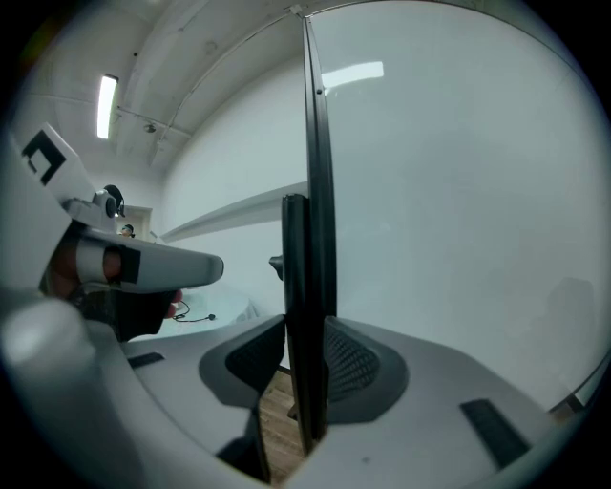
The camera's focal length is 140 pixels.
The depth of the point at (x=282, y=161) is 76 cm.
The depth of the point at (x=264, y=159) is 82 cm.
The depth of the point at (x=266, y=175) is 81 cm.
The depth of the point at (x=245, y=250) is 106 cm.
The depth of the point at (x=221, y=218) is 121 cm.
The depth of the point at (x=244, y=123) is 93 cm.
